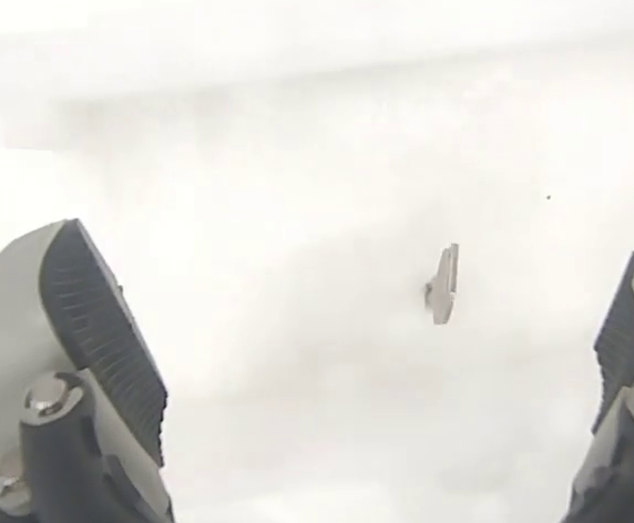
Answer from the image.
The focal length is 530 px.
(1) From where this photo was taken, how far away is the small silver key at pixel (443, 280)?
Solution: 200 millimeters
(2) Ranking point (624, 103) and point (274, 408) by distance from the camera, which comes out farther?
Solution: point (274, 408)
(3) Point (353, 155) further away than point (405, 429)? True or false?
Solution: false
